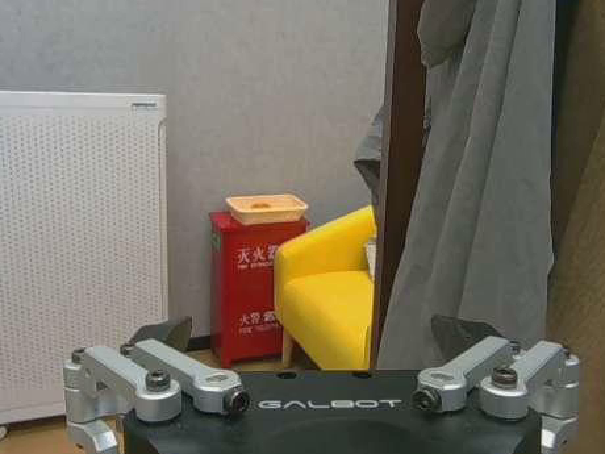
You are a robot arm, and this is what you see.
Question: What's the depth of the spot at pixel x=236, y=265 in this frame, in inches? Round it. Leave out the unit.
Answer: 60

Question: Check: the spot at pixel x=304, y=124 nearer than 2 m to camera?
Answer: Yes

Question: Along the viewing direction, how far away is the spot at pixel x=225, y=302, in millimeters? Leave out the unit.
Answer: 1541

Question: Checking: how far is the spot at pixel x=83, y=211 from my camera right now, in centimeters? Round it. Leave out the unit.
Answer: 124

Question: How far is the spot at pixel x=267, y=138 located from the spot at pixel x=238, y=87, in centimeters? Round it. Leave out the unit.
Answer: 20

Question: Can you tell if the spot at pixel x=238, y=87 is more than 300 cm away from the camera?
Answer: No

